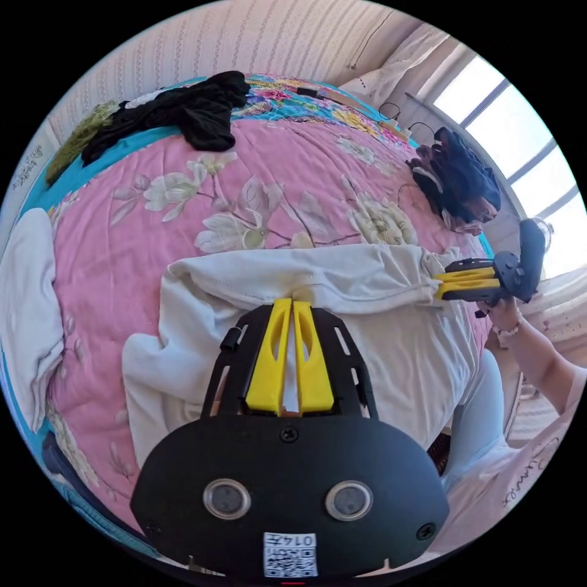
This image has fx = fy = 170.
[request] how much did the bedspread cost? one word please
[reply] unknown
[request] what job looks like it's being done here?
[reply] folding clothes on a bed
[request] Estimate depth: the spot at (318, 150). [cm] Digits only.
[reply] 33.0
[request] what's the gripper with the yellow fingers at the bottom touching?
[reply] a white piece of clothing
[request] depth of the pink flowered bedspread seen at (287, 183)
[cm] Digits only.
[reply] 27.7
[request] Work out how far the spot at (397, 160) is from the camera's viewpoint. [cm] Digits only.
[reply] 46.6
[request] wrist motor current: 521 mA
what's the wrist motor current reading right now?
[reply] the wrist motor current is 521 mA.
